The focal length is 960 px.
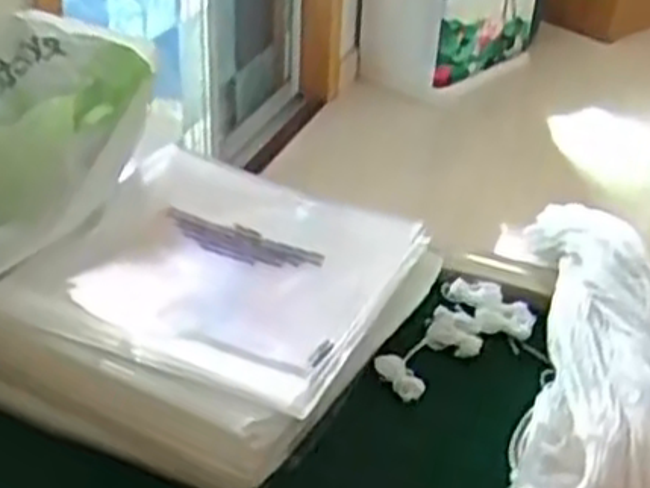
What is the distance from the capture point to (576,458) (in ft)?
1.60

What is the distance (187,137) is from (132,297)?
6.603 ft

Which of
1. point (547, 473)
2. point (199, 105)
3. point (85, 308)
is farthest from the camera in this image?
point (199, 105)

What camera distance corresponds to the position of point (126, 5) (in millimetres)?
1938

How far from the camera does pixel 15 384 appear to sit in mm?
539

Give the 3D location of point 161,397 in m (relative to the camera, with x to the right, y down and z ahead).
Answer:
(-0.085, 0.080, 0.501)

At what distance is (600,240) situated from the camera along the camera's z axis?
588mm

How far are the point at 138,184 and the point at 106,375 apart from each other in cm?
21.7

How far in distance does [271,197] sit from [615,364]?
27.7cm

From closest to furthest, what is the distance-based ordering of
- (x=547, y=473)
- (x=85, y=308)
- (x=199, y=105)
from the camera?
(x=547, y=473) → (x=85, y=308) → (x=199, y=105)

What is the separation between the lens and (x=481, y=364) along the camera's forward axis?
0.61m

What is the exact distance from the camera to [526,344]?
620 mm

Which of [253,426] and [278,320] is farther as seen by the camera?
[278,320]

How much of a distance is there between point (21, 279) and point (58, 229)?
0.156ft

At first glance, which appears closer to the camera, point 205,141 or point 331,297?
point 331,297

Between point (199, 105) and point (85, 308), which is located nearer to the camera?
point (85, 308)

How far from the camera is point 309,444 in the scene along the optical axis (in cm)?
51.7

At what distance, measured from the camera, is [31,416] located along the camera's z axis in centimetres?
53.9

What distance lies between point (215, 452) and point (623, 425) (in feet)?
0.66

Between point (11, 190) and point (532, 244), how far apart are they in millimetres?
380

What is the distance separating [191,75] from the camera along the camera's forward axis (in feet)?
7.77

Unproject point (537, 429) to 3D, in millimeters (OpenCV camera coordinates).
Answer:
(110, 96, 502)

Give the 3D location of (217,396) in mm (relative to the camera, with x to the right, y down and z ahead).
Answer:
(-56, 79, 502)
